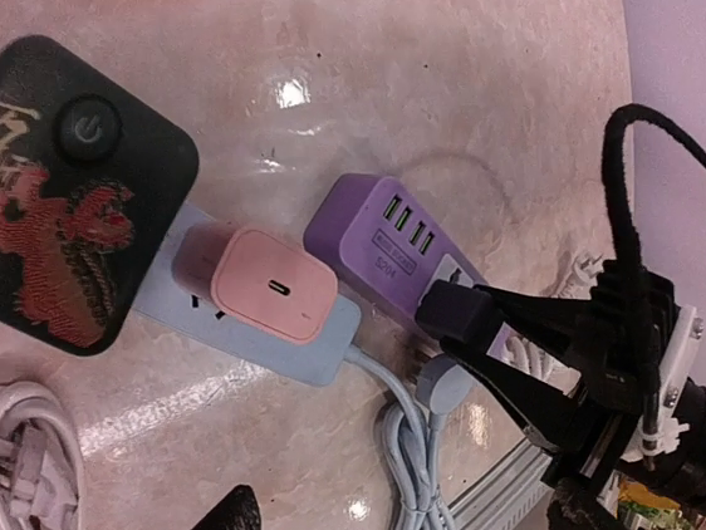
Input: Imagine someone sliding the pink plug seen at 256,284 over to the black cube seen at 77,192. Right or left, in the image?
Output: Left
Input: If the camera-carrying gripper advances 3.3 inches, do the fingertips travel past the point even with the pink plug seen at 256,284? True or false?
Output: True
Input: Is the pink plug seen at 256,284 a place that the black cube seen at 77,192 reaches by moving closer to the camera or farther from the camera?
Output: Farther
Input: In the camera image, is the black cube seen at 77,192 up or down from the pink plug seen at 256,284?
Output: Up
